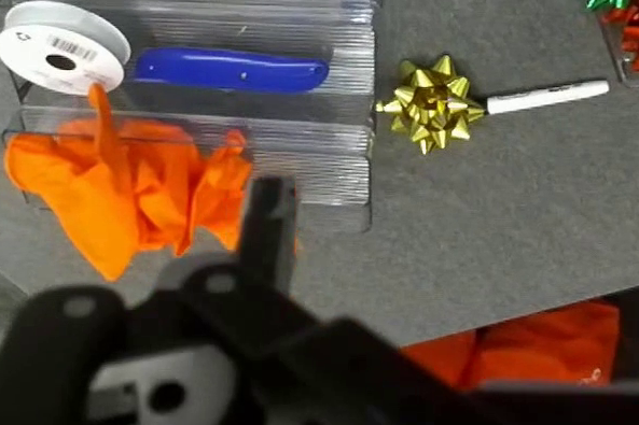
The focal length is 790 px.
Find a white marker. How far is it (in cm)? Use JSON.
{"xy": [545, 98], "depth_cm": 58.0}
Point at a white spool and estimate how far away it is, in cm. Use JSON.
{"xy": [47, 57], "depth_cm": 51.8}
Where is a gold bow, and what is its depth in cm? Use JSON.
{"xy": [432, 104], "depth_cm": 57.5}
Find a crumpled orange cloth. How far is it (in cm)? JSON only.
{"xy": [140, 197], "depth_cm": 50.4}
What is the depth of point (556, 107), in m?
0.59
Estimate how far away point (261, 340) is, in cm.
10.0
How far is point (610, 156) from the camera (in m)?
0.62
